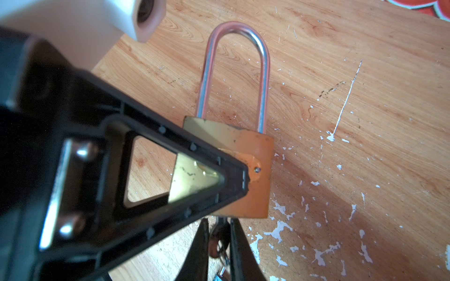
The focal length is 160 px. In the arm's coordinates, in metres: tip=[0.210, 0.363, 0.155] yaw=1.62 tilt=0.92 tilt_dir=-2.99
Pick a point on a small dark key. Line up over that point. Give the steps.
Small dark key: pixel (215, 244)
Spot straight below the gripper: (217, 225)
Gap right in the picture ≈ 0.000 m
Gap up in the picture ≈ -0.008 m
Picture right, in the arm's axes = (cos(yaw), sin(yaw)) = (cos(1.62), sin(1.62)) = (-0.049, 0.999)
Picture up, in the arm's axes = (-sin(yaw), cos(yaw)) = (-0.999, -0.049)
Move = gap right * picture right + gap up * picture up = 0.000 * (-0.049, 0.999) + (-0.008) * (-0.999, -0.049) = (0.008, 0.000) m
Target = tip + move = (0.210, 0.363) + (0.008, 0.000) = (0.218, 0.363) m
Distance to move = sqrt(0.008^2 + 0.000^2) = 0.008 m
Lined up before moving (within 0.02 m)? 0.008 < 0.02, so yes
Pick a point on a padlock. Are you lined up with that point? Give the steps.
Padlock: pixel (253, 170)
Spot straight below the gripper: (217, 225)
Gap right in the picture ≈ 0.022 m
Gap up in the picture ≈ 0.027 m
Picture right, in the arm's axes = (cos(yaw), sin(yaw)) = (cos(1.62), sin(1.62)) = (-0.049, 0.999)
Picture up, in the arm's axes = (-sin(yaw), cos(yaw)) = (-0.999, -0.049)
Move = gap right * picture right + gap up * picture up = 0.022 * (-0.049, 0.999) + 0.027 * (-0.999, -0.049) = (-0.028, 0.021) m
Target = tip + move = (0.210, 0.363) + (-0.028, 0.021) = (0.182, 0.384) m
Distance to move = sqrt((-0.028)^2 + 0.021^2) = 0.035 m
Lined up (within 0.02 m)? 0.035 >= 0.02, so no
